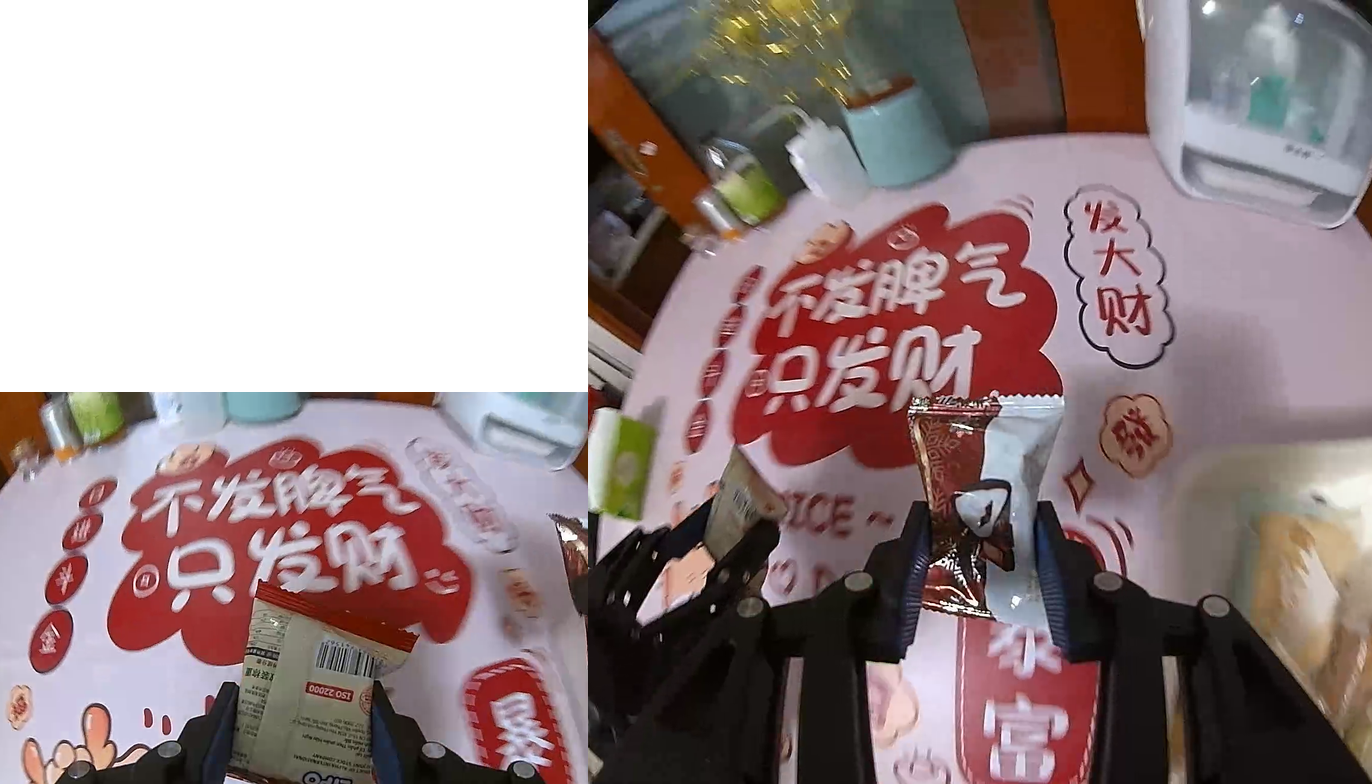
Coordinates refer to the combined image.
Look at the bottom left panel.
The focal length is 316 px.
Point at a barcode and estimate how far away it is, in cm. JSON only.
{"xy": [345, 659], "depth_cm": 11.1}
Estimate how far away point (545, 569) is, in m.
0.27
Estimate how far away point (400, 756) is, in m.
0.07
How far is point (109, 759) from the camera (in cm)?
17.1
